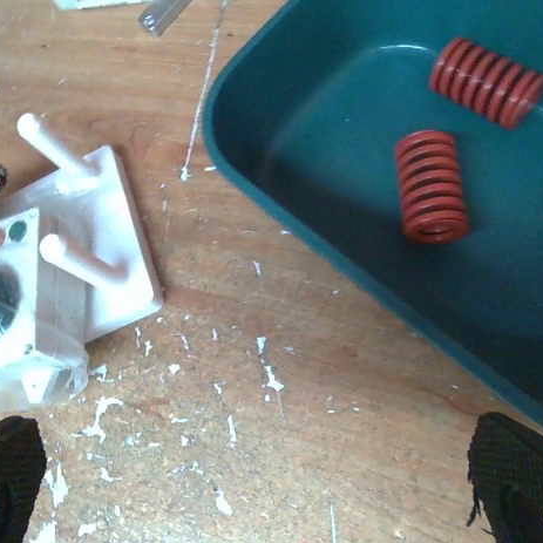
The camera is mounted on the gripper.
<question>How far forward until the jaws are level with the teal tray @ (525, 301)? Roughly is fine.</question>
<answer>roughly 12 cm</answer>
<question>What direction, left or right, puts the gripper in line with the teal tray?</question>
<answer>right</answer>
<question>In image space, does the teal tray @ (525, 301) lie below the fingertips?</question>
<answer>no</answer>
